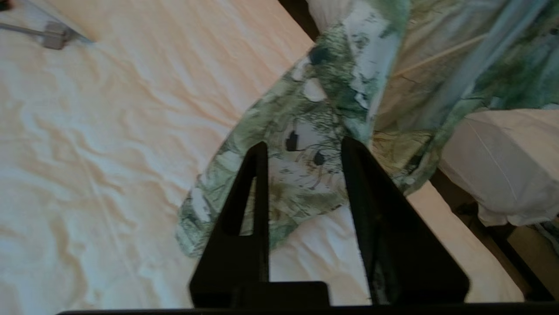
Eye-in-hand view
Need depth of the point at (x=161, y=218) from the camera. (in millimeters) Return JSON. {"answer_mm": 406}
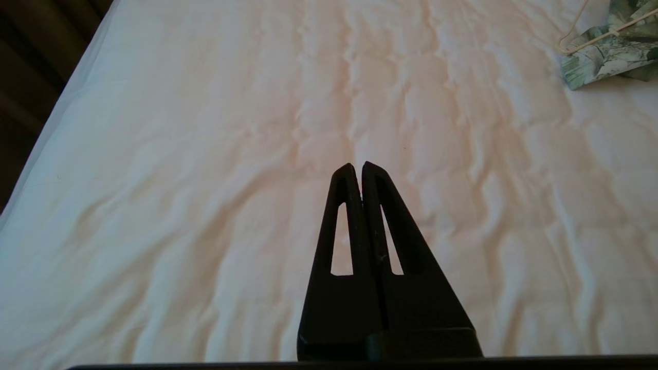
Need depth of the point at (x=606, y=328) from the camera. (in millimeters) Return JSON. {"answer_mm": 254}
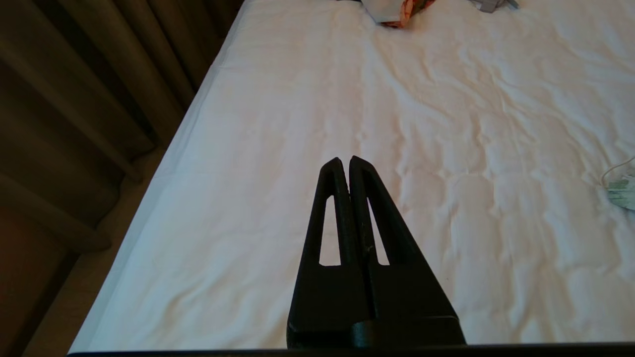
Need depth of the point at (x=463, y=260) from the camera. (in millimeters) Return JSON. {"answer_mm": 389}
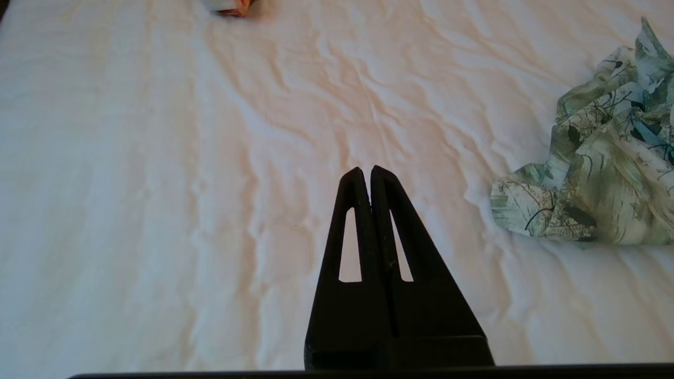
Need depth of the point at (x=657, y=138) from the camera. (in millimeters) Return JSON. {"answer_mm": 366}
